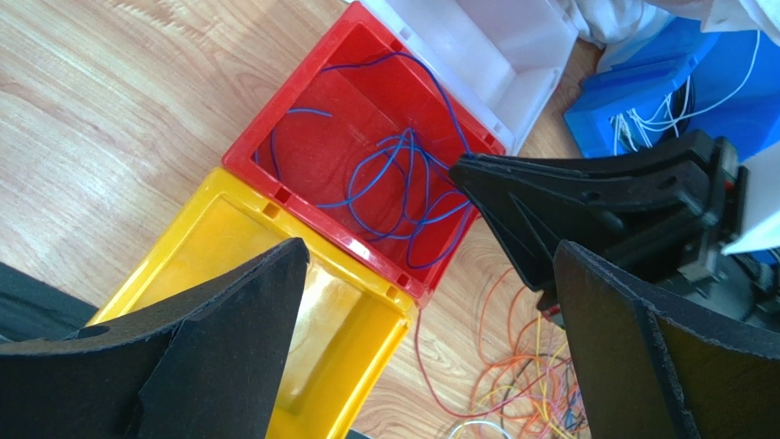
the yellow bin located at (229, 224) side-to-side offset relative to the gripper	Left 13.5cm.
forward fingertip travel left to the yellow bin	9.2cm.
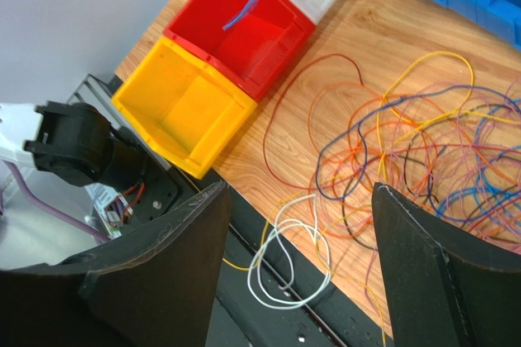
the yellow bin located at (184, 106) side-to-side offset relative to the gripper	Left 17.6cm.
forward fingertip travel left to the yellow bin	31.7cm.
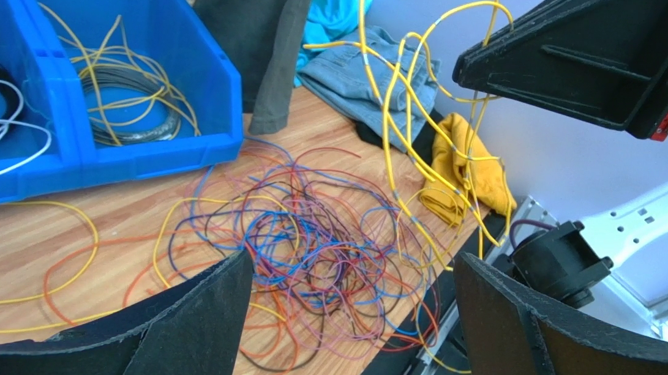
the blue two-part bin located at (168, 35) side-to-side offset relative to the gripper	Left 22.1cm.
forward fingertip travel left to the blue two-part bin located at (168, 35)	37.4cm.
